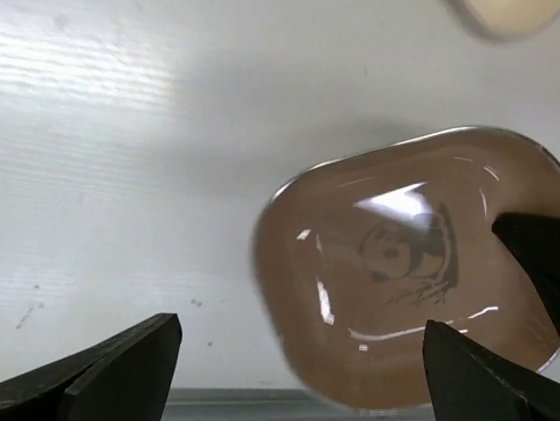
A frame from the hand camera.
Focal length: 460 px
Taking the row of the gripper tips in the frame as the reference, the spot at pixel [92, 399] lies below it.
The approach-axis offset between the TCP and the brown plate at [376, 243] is 8.2cm.
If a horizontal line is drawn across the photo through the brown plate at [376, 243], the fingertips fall below it.
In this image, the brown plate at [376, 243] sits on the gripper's right.
